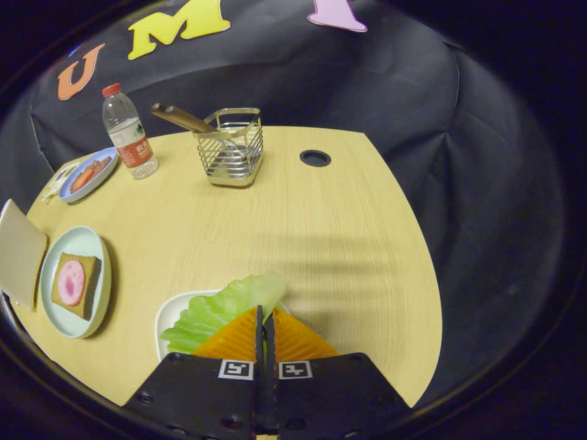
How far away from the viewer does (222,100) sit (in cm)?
45.3

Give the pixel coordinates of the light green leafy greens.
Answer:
[221, 308]

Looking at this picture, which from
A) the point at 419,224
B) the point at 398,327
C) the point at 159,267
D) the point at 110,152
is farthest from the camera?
the point at 419,224

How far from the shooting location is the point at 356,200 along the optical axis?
0.293m

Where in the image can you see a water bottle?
(129,131)

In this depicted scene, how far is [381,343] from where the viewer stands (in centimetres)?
15.4

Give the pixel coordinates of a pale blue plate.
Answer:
(84, 241)

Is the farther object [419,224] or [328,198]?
[419,224]

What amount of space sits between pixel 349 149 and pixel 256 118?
0.233 metres

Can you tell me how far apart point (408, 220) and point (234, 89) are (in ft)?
1.885

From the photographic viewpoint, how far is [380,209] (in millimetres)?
283

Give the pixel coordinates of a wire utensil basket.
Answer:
[232, 150]

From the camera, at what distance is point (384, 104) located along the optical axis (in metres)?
0.475

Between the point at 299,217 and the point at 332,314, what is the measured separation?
145 mm

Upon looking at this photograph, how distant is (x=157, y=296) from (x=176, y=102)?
0.618m

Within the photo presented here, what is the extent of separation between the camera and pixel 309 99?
19.06 inches

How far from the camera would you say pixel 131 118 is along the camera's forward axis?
195 mm

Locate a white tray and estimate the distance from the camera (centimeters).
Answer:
[169, 321], 14.3 centimeters

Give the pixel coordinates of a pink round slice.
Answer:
(71, 282)

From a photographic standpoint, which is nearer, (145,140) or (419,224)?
(145,140)

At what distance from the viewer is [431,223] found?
581 millimetres

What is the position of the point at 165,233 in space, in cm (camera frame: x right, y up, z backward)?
(-17.2, -2.0, -22.5)

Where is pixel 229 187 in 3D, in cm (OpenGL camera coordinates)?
(-9.9, 5.9, -29.4)
